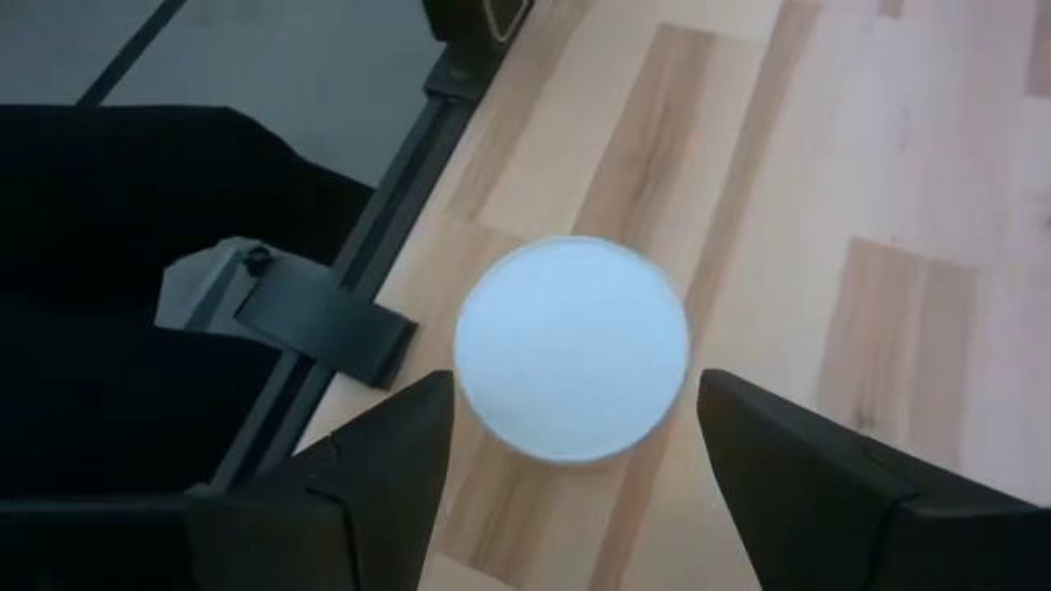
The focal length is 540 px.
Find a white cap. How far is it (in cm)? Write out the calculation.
Location: (570, 347)
Edges: (454, 350), (688, 350)
Size in pixels = 688 - 454 = 234 px
Real size ≈ 4.7 cm
Depth = focal length · real size / size in pixels = 540 · 4.7 / 234 = 10.8 cm
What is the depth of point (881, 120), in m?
0.189
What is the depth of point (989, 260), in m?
0.166
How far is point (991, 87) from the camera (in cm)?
18.9
